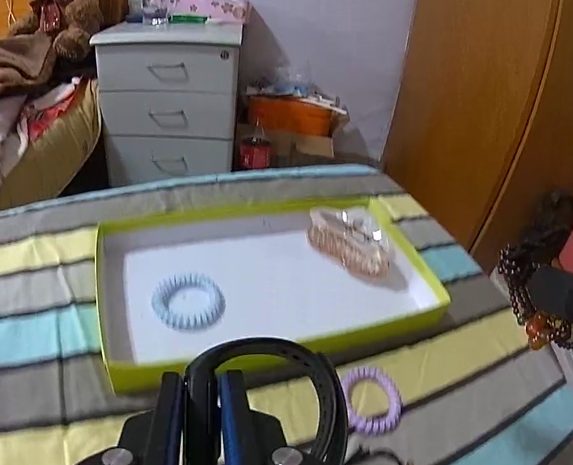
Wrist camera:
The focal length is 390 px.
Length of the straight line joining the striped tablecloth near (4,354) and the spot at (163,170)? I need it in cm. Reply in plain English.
It's about 96.6 cm.
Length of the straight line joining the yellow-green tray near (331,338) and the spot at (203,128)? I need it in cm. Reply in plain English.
It's about 91.5 cm.
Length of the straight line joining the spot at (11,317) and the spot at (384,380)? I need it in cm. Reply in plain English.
It's about 29.9 cm.
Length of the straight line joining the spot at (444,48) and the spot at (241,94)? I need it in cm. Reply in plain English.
It's about 70.9 cm.
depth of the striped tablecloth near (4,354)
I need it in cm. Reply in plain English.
Close to 21.9 cm.
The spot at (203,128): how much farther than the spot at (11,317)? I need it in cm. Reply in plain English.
Estimated 81.2 cm.
